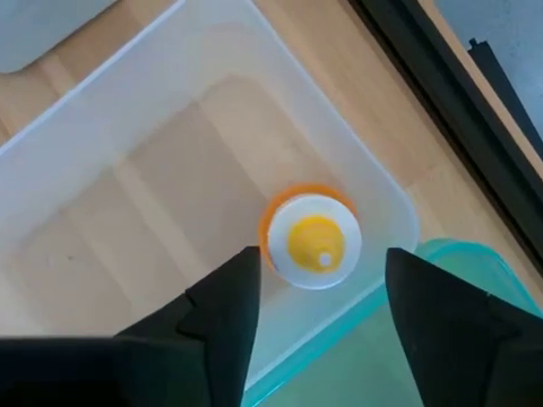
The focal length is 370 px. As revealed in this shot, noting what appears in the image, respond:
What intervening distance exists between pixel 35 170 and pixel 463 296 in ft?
0.714

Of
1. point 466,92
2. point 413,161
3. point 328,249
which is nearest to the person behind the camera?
point 328,249

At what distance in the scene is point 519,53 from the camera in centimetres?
98.7

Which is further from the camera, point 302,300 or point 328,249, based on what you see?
point 302,300

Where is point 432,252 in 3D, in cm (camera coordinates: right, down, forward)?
(5.9, 1.8, 13.2)

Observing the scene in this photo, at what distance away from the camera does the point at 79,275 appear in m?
0.207

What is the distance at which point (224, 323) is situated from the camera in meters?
0.069

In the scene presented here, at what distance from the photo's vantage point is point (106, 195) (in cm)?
20.5

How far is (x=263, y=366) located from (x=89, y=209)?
128 mm

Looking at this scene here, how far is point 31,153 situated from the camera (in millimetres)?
206

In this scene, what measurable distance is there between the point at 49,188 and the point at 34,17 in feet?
0.278

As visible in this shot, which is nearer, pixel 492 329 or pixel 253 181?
pixel 492 329

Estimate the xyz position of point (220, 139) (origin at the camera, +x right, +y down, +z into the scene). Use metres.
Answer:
(-0.027, -0.035, 0.200)

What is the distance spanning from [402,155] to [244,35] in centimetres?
10.7

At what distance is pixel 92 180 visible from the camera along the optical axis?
0.205 m

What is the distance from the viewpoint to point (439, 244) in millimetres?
132

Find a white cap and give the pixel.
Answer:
[312,244]

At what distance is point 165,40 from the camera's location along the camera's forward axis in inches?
7.90
